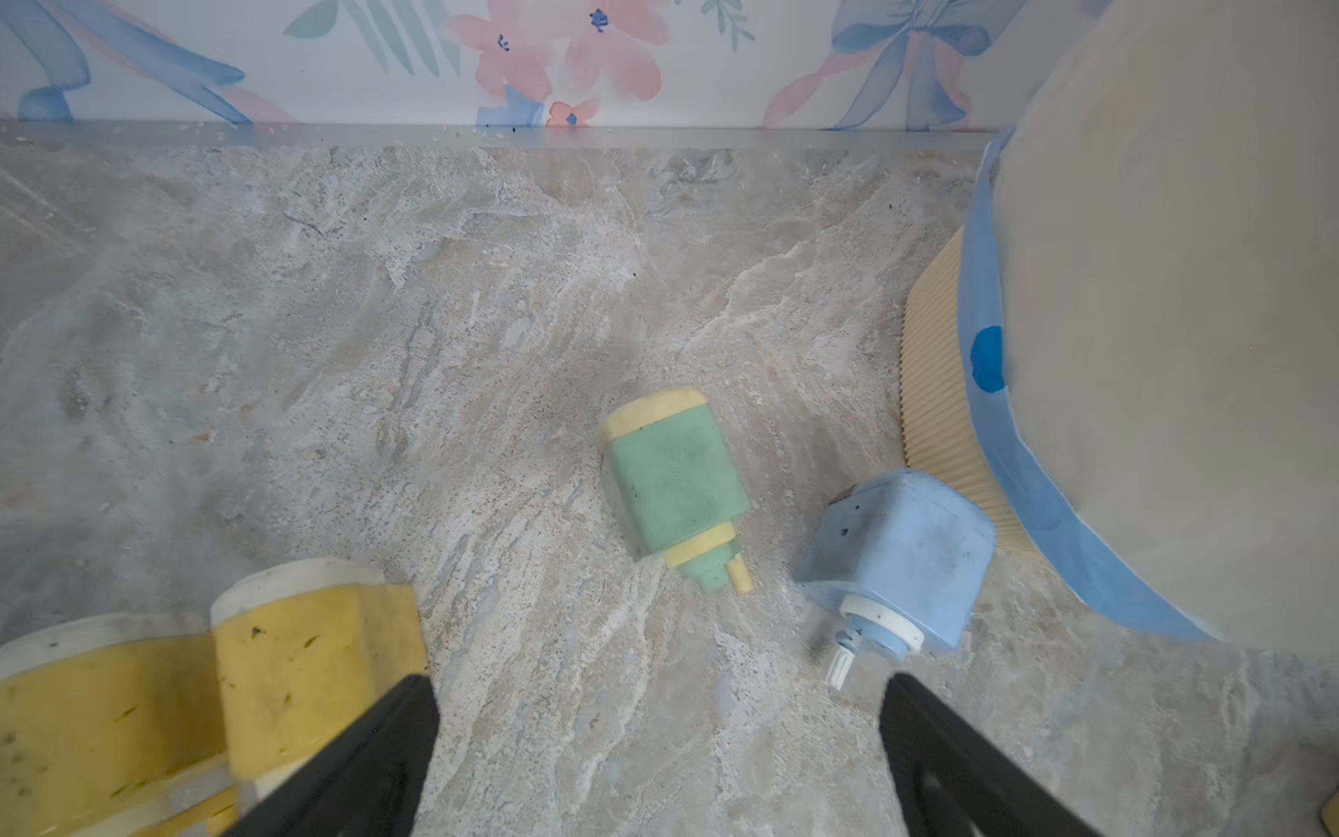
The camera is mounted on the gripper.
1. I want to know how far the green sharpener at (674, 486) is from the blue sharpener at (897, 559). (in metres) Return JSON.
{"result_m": 0.101}
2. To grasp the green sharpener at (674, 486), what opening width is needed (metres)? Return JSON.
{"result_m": 0.050}
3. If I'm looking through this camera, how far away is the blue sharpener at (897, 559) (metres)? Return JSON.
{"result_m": 0.203}
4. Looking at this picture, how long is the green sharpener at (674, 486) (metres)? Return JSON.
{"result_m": 0.086}
